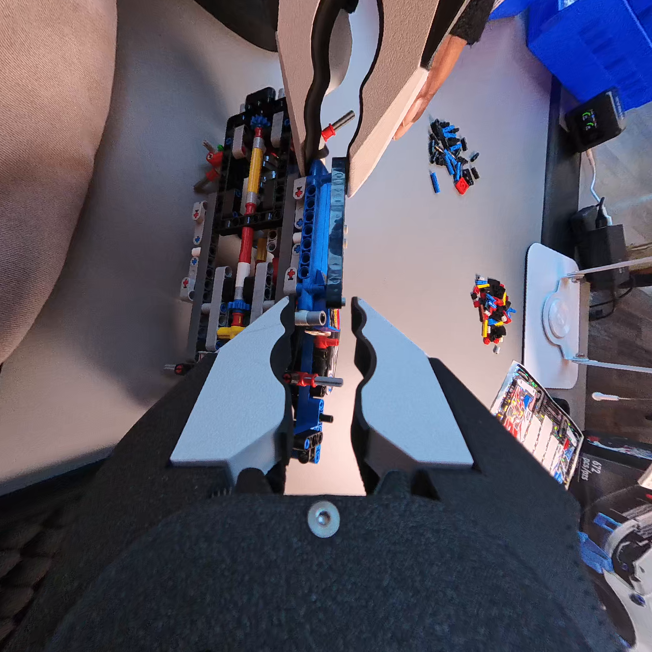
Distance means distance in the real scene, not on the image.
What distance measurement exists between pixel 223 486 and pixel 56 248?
0.608 feet

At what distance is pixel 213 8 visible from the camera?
224 mm

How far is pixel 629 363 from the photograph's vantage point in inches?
91.09

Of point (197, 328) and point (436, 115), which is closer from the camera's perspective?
point (197, 328)

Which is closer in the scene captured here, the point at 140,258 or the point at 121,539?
the point at 121,539

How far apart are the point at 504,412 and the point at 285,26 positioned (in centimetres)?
44.6

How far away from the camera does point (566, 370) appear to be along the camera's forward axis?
1.543ft

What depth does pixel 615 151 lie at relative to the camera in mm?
2290

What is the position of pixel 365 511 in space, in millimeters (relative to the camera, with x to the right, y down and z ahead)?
(7, 34, 51)

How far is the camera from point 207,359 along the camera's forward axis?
0.301 ft

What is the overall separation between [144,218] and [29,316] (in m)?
0.093

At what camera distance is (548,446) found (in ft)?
1.330

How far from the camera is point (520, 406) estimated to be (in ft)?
1.282

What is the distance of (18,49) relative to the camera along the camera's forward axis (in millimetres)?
121

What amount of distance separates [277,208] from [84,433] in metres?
0.194

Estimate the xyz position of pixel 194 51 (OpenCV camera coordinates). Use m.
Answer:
(-0.106, -0.220, 0.221)

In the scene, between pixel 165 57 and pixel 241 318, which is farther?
pixel 165 57

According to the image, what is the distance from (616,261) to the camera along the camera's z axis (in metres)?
0.469

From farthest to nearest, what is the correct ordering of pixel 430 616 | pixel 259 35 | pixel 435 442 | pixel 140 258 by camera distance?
1. pixel 259 35
2. pixel 140 258
3. pixel 435 442
4. pixel 430 616

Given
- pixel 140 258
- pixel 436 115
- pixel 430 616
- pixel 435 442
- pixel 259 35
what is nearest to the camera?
pixel 430 616

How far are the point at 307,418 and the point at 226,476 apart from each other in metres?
0.092

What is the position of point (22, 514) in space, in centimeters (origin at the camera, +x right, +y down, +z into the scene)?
(-17.0, 10.6, 15.3)

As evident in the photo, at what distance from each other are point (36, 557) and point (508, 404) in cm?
47.5
